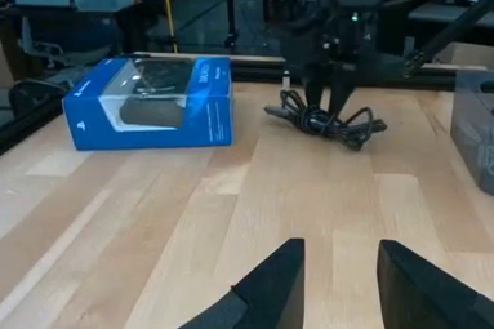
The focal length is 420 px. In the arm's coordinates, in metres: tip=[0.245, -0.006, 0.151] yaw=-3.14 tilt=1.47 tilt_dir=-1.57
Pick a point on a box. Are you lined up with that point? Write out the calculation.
Box: at (147, 102)
Where the gripper would land if lowered straight down: below the picture
Gap right in the picture: about -0.192 m
Gap up in the picture: about 0.388 m
Picture right, in the arm's axes = (cos(yaw), sin(yaw)) = (cos(-3.14), sin(-3.14)) = (-1.000, -0.002)
Picture up, in the arm's axes = (-sin(yaw), cos(yaw)) = (0.002, -1.000)
Move = gap right * picture right + gap up * picture up = -0.192 * (-1.000, -0.002) + 0.388 * (0.002, -1.000) = (0.193, -0.388) m
Goal = tip + move = (0.245, -0.006) + (0.193, -0.388) = (0.438, -0.394) m
Distance to move = sqrt(0.193^2 + (-0.388)^2) = 0.433 m
Lined up (within 0.02 m)? 0.433 >= 0.02, so no
